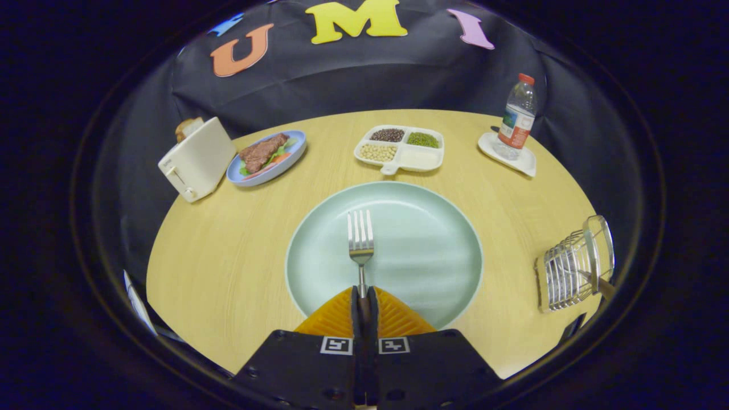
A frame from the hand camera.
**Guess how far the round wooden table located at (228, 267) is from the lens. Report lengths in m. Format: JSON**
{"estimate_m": 0.196}

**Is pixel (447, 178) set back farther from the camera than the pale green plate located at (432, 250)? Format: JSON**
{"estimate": true}

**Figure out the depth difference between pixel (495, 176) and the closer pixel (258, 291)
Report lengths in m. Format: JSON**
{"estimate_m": 0.105}

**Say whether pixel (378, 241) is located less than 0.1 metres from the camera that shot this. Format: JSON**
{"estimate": false}

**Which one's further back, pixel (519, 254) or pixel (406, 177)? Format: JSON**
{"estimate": "pixel (406, 177)"}

